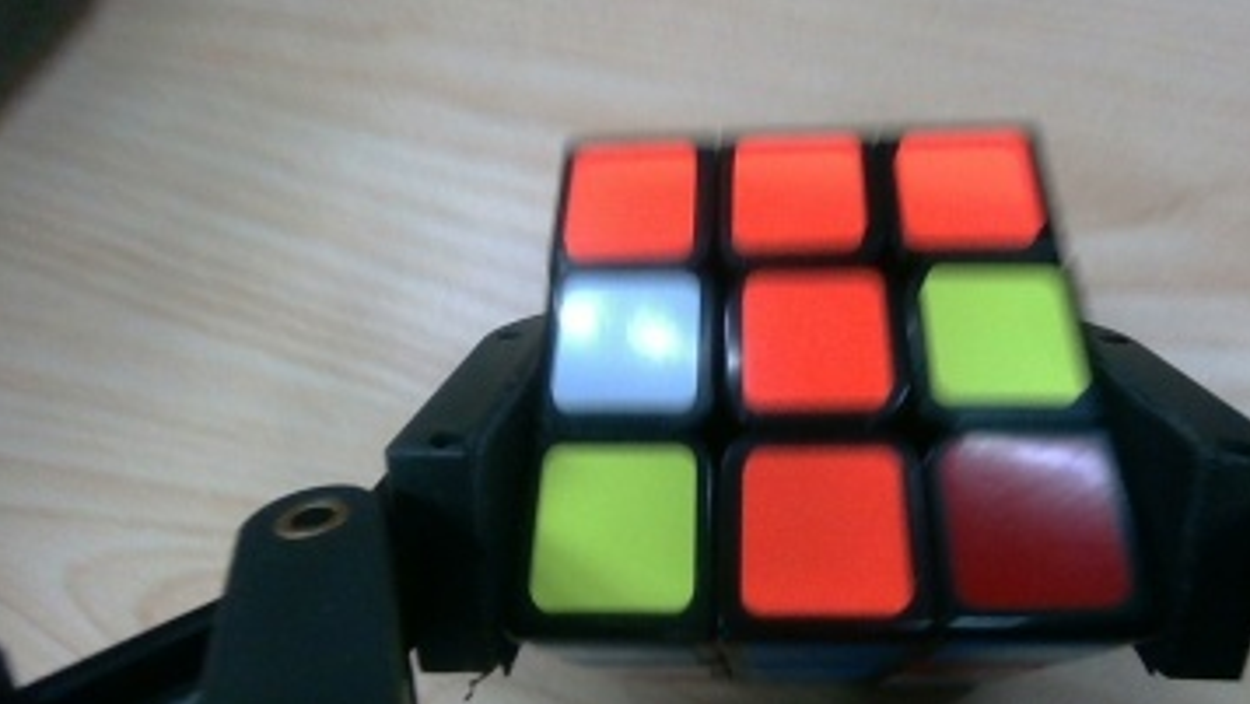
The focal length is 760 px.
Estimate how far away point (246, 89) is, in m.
0.18
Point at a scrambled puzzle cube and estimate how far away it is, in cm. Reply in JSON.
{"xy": [831, 495], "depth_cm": 6.2}
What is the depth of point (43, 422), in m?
0.14
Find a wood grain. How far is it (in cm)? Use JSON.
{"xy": [274, 155], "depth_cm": 16.9}
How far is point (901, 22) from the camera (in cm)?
17.8
